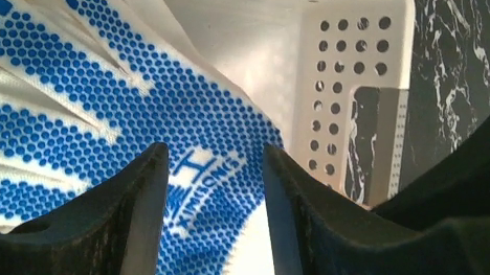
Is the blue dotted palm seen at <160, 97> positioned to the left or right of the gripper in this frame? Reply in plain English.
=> Measured against the claw, the blue dotted palm seen at <160, 97> lies left.
